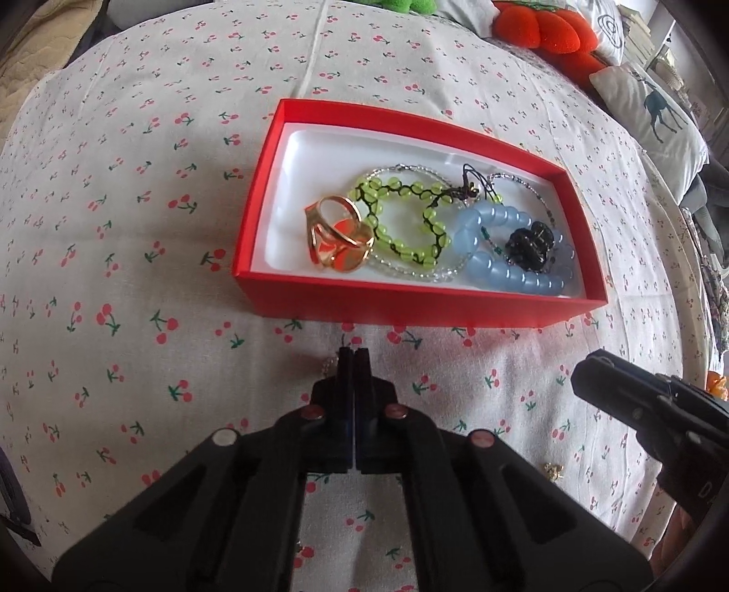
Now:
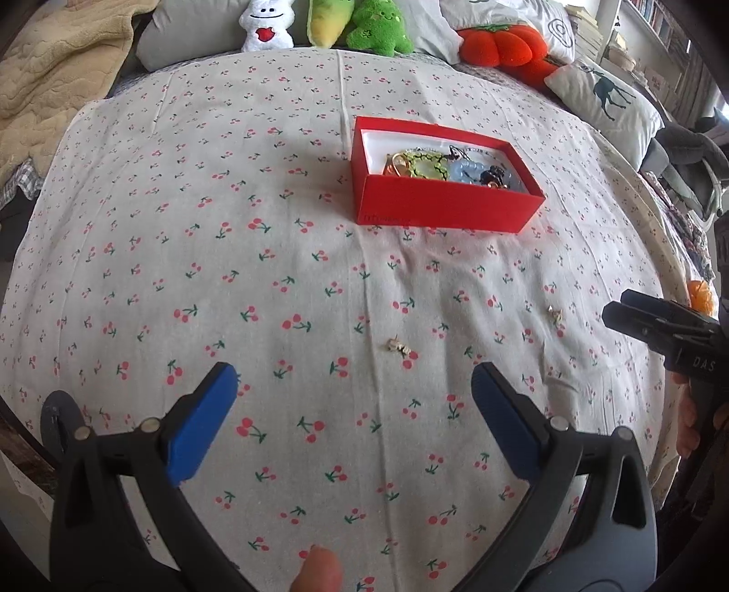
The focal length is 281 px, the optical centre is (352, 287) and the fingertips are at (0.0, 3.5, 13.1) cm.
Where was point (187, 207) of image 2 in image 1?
[52, 263]
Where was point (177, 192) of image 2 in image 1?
[52, 231]
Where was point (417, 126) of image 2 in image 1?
[404, 121]
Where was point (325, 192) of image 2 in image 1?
[217, 247]
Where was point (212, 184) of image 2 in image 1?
[83, 221]
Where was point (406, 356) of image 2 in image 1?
[300, 552]
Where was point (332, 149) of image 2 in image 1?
[254, 151]
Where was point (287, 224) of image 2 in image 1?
[141, 321]
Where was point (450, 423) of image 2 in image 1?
out of view
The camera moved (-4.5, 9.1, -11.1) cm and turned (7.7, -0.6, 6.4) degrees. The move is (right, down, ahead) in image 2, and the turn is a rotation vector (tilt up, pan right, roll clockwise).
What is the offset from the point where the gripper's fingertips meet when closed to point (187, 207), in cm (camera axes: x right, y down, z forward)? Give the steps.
Match in image 1: (52, 263)
Lens distortion: too large to triangulate
Estimated depth: about 21.5 cm
Right of the camera: about -14.8 cm
Down from the camera: about -7.2 cm
From the fingertips = (right, down, depth) - fingertips = (-14.8, -7.2, 21.5) - (0.0, 3.5, 13.1) = (-14.8, -10.7, 8.4) cm
If I closed now, would that point be between the fingertips? no
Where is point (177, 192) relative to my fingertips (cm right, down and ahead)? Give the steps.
Match in image 1: (52, 231)
Lens distortion: too large to triangulate
Estimated depth: about 22.4 cm
Right of the camera: about -17.0 cm
Down from the camera: about -9.2 cm
From the fingertips = (right, down, depth) - fingertips = (-17.0, -9.2, 22.4) - (0.0, 3.5, 13.1) = (-17.0, -12.7, 9.3) cm
If I closed now, would that point be between the fingertips? no
